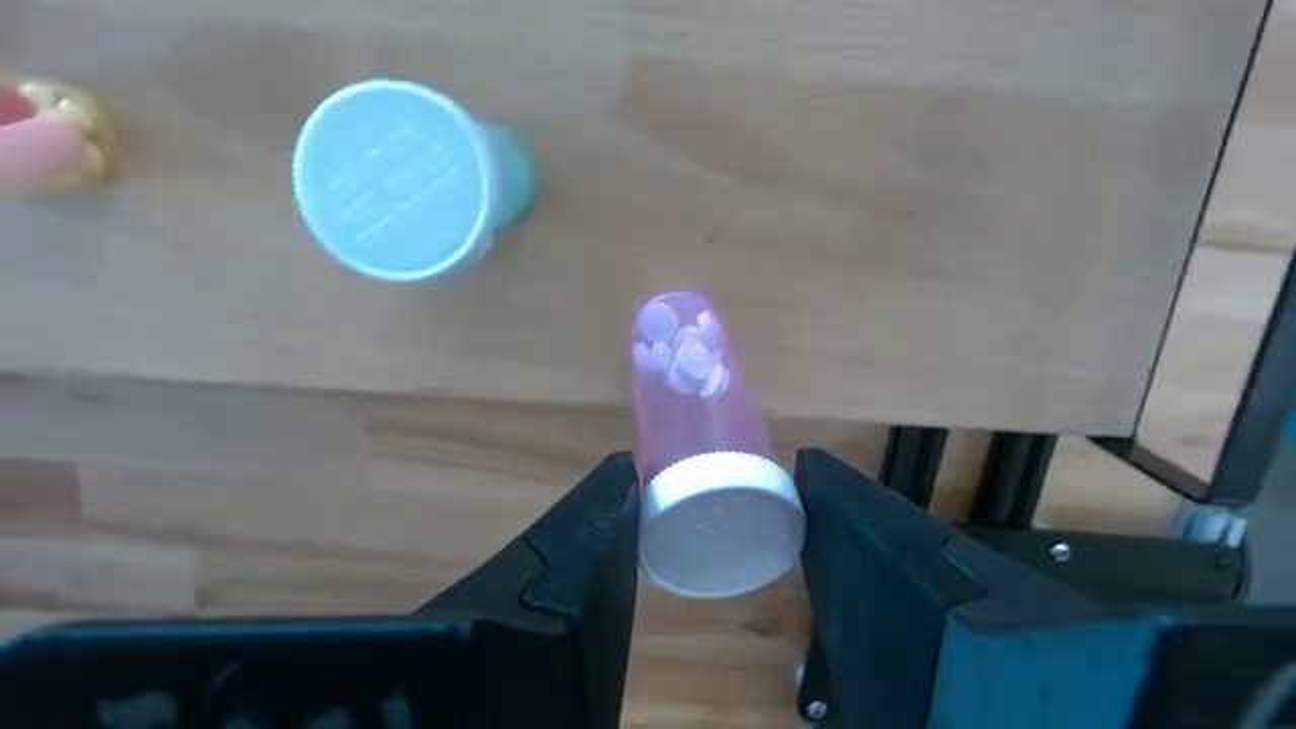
Q1. Teleop here, how wide is the pink bottle at (721, 529) so I can set the jaws? Round it.
A1. My estimate is 0.02 metres.

Q2. Give the depth of the pink bottle at (721, 529) relative to the camera. Round it.
A2. It's roughly 0.09 metres from the lens.

